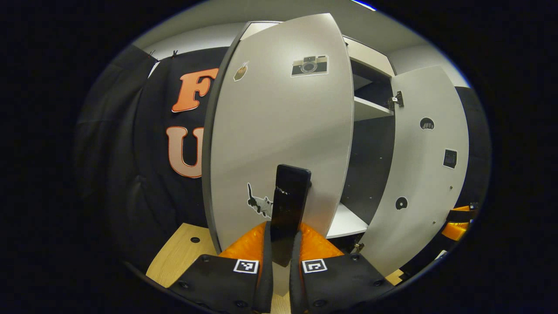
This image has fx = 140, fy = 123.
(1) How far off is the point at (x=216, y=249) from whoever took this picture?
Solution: 180 mm.
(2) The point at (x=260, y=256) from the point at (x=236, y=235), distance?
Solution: 118 mm.
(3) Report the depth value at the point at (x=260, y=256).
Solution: 71 mm.
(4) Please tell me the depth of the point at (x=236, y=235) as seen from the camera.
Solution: 166 mm.
